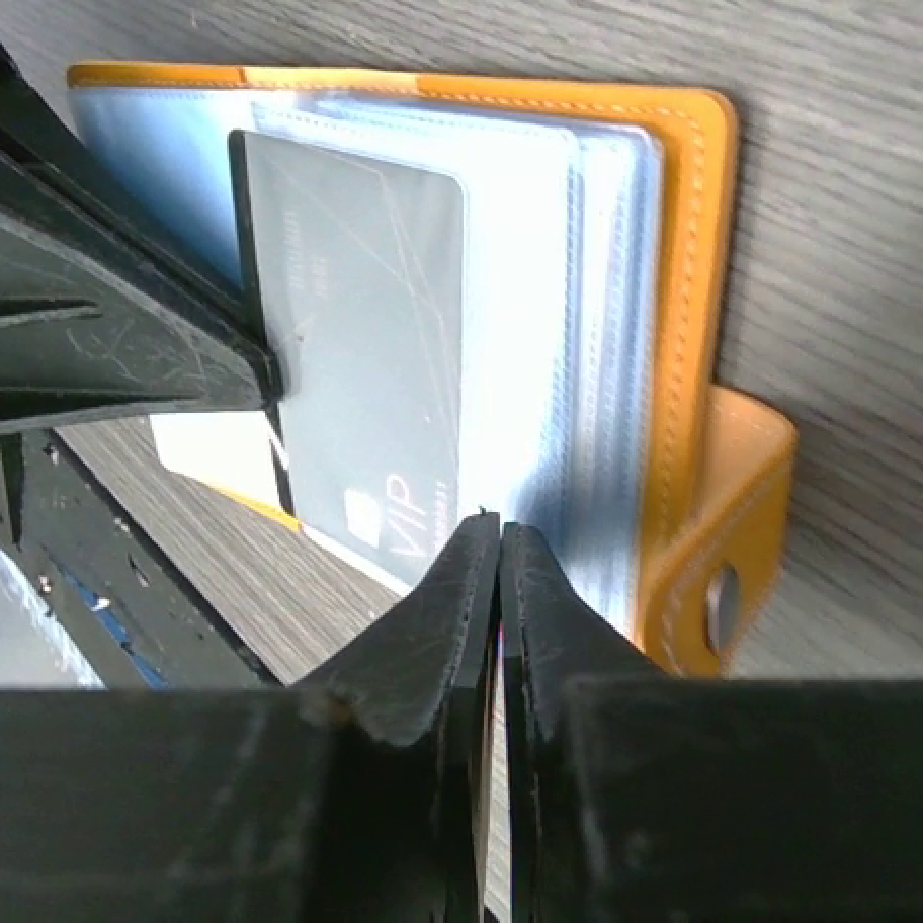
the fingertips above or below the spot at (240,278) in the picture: below
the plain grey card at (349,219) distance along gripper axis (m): 0.046
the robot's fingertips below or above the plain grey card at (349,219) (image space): below
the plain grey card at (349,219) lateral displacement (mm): left 26
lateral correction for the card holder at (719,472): right
